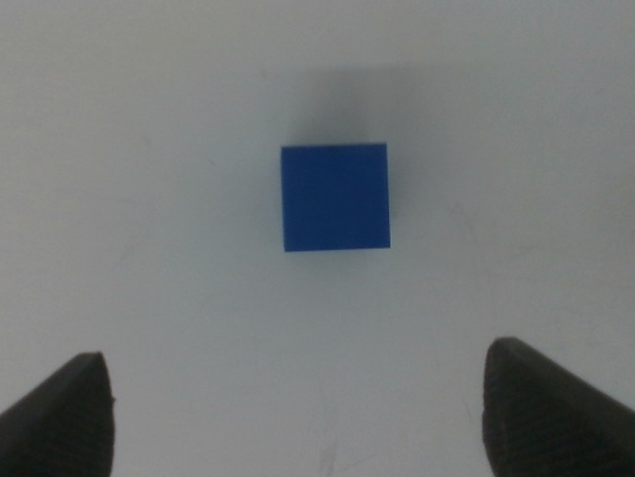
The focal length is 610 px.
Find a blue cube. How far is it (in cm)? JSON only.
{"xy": [333, 174], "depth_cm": 28.2}
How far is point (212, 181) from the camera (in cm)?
33.2
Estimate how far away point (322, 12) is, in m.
0.333
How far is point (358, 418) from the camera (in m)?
0.335
